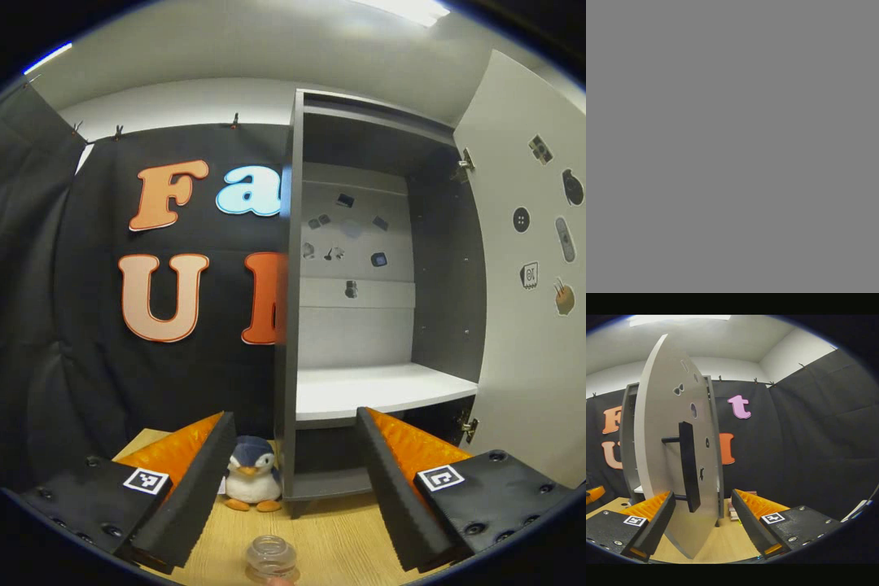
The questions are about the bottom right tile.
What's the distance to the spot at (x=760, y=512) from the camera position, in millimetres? Close to 90 millimetres.
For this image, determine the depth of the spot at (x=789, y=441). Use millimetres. It's 1080 millimetres away.
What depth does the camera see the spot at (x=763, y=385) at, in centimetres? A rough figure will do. Maybe 120 centimetres.
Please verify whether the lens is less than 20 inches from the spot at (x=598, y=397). no
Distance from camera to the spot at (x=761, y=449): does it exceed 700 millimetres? yes
